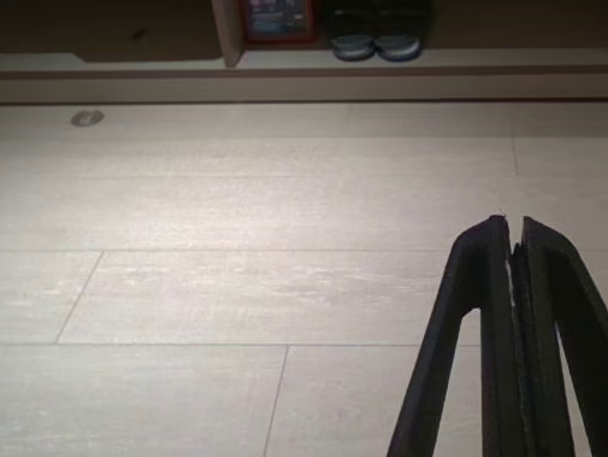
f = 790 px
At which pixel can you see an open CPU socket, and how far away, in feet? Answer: not in this picture
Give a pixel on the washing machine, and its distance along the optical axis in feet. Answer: not visible
Point to a shelf, then give the depth in feet. Answer: [441, 58], 4.9 feet
Estimate depth: the surface at [464, 175]. Answer: 4.3 feet
Depth reading at the surface at [318, 87]? Answer: 5.0 feet
